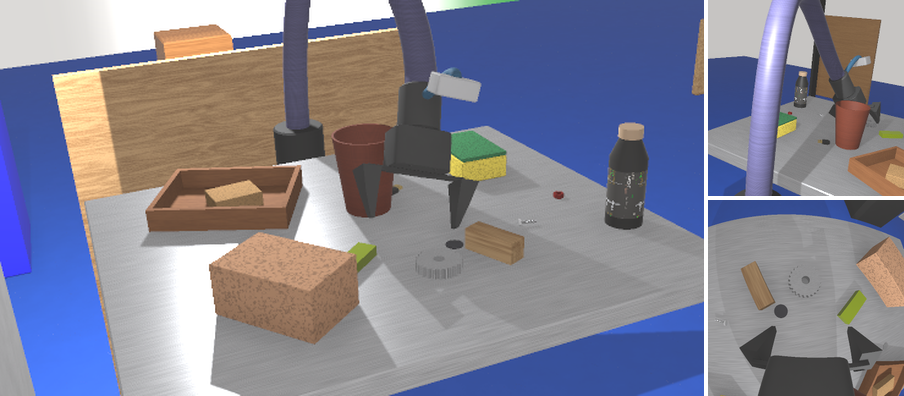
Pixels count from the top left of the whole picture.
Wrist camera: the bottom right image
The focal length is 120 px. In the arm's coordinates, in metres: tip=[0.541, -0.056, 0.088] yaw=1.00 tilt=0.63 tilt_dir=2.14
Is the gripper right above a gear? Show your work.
Gear: at (807, 275)
Going straight down, the gripper lands at: (807, 327)
Offset right in the picture ~ -0.003 m
Offset up in the picture ~ 0.086 m
Picture right, in the arm's axes = (cos(yaw), sin(yaw)) = (cos(1.00), sin(1.00)) = (0.540, 0.841)
Picture up, in the arm's axes = (-sin(yaw), cos(yaw)) = (-0.841, 0.540)
Move = offset right * picture right + offset up * picture up = -0.003 * (0.540, 0.841) + 0.086 * (-0.841, 0.540) = (-0.074, 0.044) m
New position = tip + move = (0.541, -0.056) + (-0.074, 0.044) = (0.467, -0.012) m
Length of the move = sqrt((-0.074)**2 + 0.044**2) = 0.086 m
Lined up (within 0.02 m)? 0.086 >= 0.02, so no
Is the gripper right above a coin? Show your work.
Coin: at (780, 311)
Going straight down, the gripper lands at: (807, 327)
Offset right in the picture ~ -0.045 m
Offset up in the picture ~ 0.027 m
Picture right, in the arm's axes = (cos(yaw), sin(yaw)) = (cos(1.00), sin(1.00)) = (0.540, 0.841)
Picture up, in the arm's axes = (-sin(yaw), cos(yaw)) = (-0.841, 0.540)
Move = offset right * picture right + offset up * picture up = -0.045 * (0.540, 0.841) + 0.027 * (-0.841, 0.540) = (-0.047, -0.023) m
New position = tip + move = (0.541, -0.056) + (-0.047, -0.023) = (0.494, -0.079) m
Length of the move = sqrt((-0.047)**2 + (-0.023)**2) = 0.052 m
Lined up (within 0.02 m)? 0.052 >= 0.02, so no
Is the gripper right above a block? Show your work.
Block: at (852, 307)
Going straight down, the gripper lands at: (807, 327)
Offset right in the picture ~ 0.080 m
Offset up in the picture ~ 0.034 m
Picture right, in the arm's axes = (cos(yaw), sin(yaw)) = (cos(1.00), sin(1.00)) = (0.540, 0.841)
Picture up, in the arm's axes = (-sin(yaw), cos(yaw)) = (-0.841, 0.540)
Move = offset right * picture right + offset up * picture up = 0.080 * (0.540, 0.841) + 0.034 * (-0.841, 0.540) = (0.015, 0.086) m
New position = tip + move = (0.541, -0.056) + (0.015, 0.086) = (0.556, 0.030) m
Length of the move = sqrt(0.015**2 + 0.086**2) = 0.087 m
Lined up (within 0.02 m)? 0.087 >= 0.02, so no
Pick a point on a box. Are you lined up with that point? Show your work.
Box: at (888, 273)
Going straight down, the gripper lands at: (807, 327)
Offset right in the picture ~ 0.138 m
Offset up in the picture ~ 0.094 m
Picture right, in the arm's axes = (cos(yaw), sin(yaw)) = (cos(1.00), sin(1.00)) = (0.540, 0.841)
Picture up, in the arm's axes = (-sin(yaw), cos(yaw)) = (-0.841, 0.540)
Move = offset right * picture right + offset up * picture up = 0.138 * (0.540, 0.841) + 0.094 * (-0.841, 0.540) = (-0.005, 0.167) m
New position = tip + move = (0.541, -0.056) + (-0.005, 0.167) = (0.536, 0.111) m
Length of the move = sqrt((-0.005)**2 + 0.167**2) = 0.167 m
Lined up (within 0.02 m)? 0.167 >= 0.02, so no
